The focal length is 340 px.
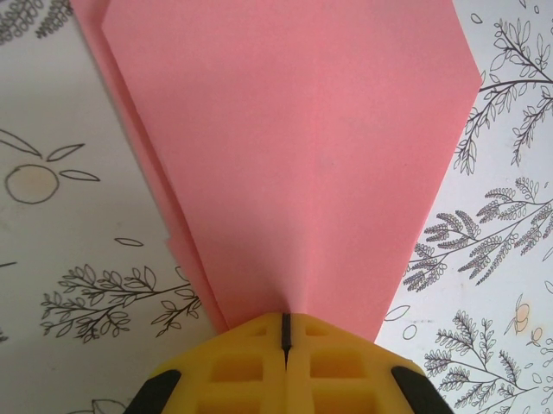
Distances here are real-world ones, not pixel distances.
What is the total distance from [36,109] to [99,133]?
1.1 cm

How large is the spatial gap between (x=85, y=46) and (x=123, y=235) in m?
0.04

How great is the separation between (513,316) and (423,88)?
11.3cm

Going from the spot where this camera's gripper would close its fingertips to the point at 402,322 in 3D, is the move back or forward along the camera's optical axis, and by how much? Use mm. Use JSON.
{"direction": "forward", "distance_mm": 23}

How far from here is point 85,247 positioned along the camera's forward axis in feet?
0.23

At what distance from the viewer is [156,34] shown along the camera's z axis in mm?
68

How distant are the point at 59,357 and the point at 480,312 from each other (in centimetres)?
14.5

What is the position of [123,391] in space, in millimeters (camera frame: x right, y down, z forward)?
(-37, 44, 80)

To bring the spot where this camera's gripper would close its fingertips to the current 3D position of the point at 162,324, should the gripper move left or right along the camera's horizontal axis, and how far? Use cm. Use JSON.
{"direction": "left", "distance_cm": 3.0}

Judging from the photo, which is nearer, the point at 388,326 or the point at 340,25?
the point at 340,25

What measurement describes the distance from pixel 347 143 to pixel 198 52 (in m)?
0.04

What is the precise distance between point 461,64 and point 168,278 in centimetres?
10.8

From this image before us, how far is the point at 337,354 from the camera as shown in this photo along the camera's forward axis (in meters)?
0.07

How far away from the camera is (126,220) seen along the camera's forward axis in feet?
0.24

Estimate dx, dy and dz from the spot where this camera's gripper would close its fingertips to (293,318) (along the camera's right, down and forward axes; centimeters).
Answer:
(0.2, -0.6, -0.8)

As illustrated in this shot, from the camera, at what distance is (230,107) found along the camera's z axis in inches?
3.01

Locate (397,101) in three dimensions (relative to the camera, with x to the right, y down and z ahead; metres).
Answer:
(0.034, -0.031, 0.096)

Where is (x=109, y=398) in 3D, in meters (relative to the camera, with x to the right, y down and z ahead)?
(-0.040, 0.045, 0.079)

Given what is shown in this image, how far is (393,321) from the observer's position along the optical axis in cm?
11.5

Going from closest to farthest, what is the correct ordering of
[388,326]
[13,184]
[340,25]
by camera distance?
[13,184], [340,25], [388,326]

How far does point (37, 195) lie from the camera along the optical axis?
0.07 metres

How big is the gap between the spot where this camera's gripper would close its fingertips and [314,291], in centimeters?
1.3

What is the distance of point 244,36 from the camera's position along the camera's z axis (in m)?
0.07

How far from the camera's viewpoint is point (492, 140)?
0.12 metres

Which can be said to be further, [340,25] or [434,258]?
[434,258]

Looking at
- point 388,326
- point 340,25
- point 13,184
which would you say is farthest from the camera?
point 388,326
